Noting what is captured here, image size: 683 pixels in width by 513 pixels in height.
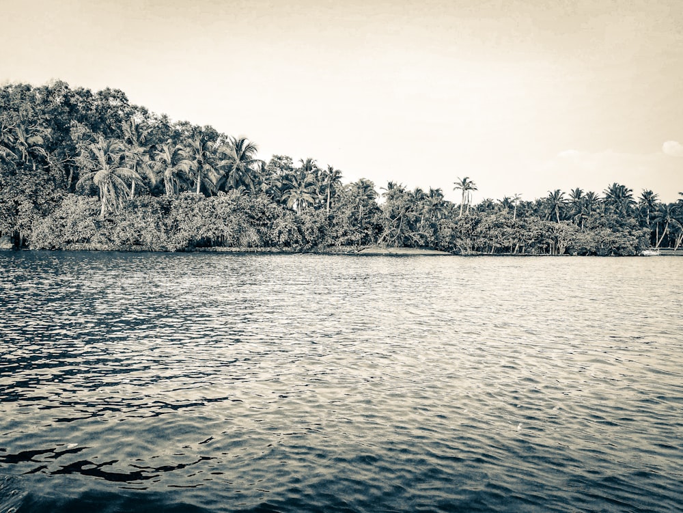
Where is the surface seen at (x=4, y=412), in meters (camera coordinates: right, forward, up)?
(-8.23, 12.04, -3.82)

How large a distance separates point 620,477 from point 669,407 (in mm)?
5658

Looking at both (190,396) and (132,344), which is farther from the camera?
(132,344)

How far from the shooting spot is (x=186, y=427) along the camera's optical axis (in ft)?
37.7

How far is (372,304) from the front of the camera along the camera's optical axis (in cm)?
3353

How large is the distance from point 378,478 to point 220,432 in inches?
158

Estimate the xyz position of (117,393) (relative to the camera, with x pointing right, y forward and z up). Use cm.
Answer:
(-630, 1384, -385)

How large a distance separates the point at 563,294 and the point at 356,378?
109 feet

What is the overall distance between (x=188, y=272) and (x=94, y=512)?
4744 centimetres

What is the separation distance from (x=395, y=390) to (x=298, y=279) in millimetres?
35497

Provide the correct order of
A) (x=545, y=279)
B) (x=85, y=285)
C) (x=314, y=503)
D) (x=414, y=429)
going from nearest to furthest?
(x=314, y=503), (x=414, y=429), (x=85, y=285), (x=545, y=279)

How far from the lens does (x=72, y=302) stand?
3000cm

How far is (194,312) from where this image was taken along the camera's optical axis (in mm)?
28406

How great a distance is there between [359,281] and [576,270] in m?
43.5

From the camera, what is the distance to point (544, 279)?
193 ft

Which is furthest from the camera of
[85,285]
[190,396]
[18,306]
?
[85,285]

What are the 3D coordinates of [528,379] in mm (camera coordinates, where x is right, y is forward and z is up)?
(6097, 16031, -3998)

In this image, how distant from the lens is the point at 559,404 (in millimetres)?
13617

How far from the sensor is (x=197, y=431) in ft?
37.0

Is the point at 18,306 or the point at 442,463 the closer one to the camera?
the point at 442,463

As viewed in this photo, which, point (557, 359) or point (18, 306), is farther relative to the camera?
point (18, 306)

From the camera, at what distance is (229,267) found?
62.7 meters

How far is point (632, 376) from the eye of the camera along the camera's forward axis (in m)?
16.8
